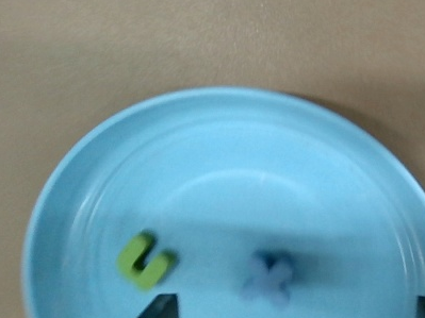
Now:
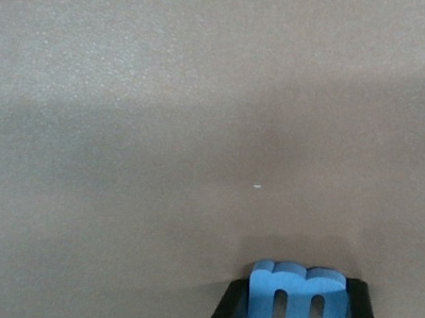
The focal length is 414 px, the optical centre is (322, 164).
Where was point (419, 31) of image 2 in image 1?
out of view
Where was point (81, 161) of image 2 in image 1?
out of view
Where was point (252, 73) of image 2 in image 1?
out of view
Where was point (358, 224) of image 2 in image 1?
out of view
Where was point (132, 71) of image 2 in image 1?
out of view
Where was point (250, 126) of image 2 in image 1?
out of view
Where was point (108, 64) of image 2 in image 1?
out of view
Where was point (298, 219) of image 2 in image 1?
out of view
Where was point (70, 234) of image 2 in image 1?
out of view
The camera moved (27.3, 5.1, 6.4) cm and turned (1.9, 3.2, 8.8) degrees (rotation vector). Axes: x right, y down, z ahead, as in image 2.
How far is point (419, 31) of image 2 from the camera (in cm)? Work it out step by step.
In image 1: out of view, so can't triangulate
Depth ≈ 14.0 cm
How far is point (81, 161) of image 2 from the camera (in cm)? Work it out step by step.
In image 1: out of view, so can't triangulate
Depth ≈ 14.5 cm
